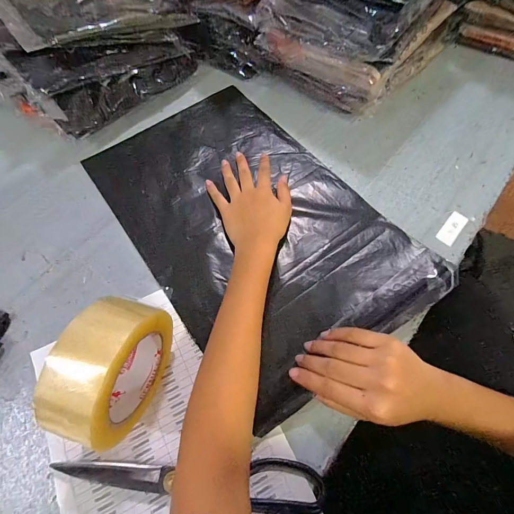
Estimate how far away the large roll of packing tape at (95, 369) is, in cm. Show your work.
Edges: (134, 300), (72, 441)
True span ≈ 13.7 cm
Span in pixels = √((134 − 72)² + (441 − 300)²) = 154 px
Focal length ≈ 310 px
Depth = focal length × true span ÷ span in pixels = 310 × 13.7 ÷ 154 = 27.6 cm
